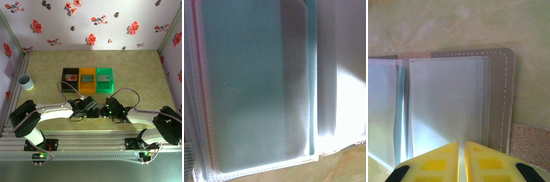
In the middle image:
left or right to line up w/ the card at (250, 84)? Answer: Left
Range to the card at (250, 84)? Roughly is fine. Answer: ~10 centimetres
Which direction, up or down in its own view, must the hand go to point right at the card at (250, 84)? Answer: Up
